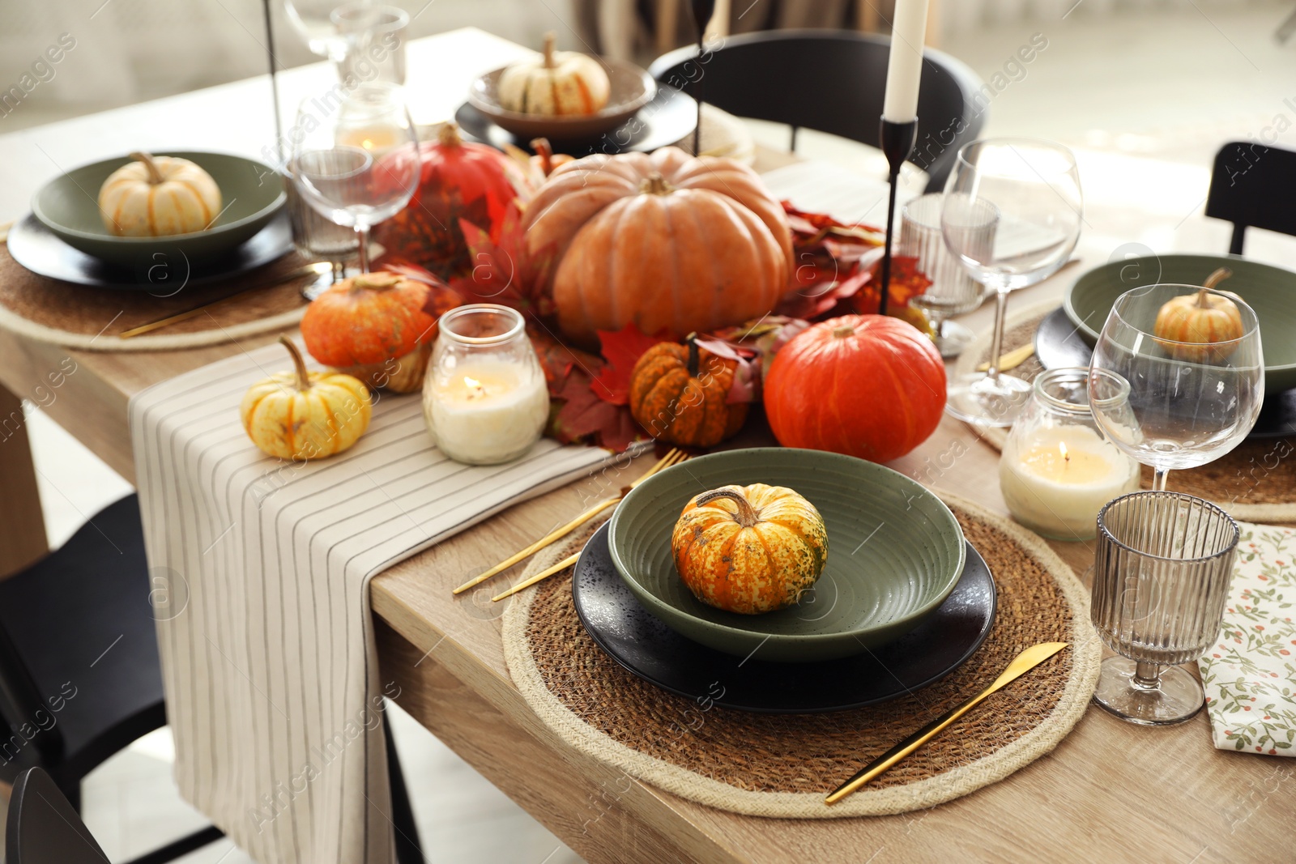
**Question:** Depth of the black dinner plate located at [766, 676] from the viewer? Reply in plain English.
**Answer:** Along the camera's viewing axis, the black dinner plate located at [766, 676] is 113.5 cm out.

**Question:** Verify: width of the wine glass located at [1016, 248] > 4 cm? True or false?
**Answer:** true

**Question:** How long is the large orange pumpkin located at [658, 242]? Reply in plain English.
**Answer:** From one end to the other, the large orange pumpkin located at [658, 242] is roughly 21.4 cm.

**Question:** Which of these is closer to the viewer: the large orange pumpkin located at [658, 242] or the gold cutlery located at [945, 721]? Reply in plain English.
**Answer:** Of the large orange pumpkin located at [658, 242] and the gold cutlery located at [945, 721], the camera is closer to the gold cutlery.

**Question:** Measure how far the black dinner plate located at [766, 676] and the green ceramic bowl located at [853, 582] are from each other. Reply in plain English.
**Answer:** The black dinner plate located at [766, 676] and the green ceramic bowl located at [853, 582] are 10.9 cm apart.

